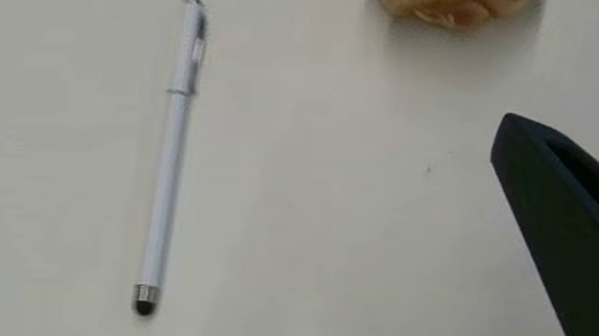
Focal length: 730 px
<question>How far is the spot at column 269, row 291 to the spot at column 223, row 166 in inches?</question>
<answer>Approximately 2.1 in.</answer>
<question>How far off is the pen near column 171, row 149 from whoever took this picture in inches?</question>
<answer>Approximately 11.6 in.</answer>
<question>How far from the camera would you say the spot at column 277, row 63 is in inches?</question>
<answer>Approximately 12.2 in.</answer>
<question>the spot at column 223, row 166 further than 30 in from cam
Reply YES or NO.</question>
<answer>NO.</answer>
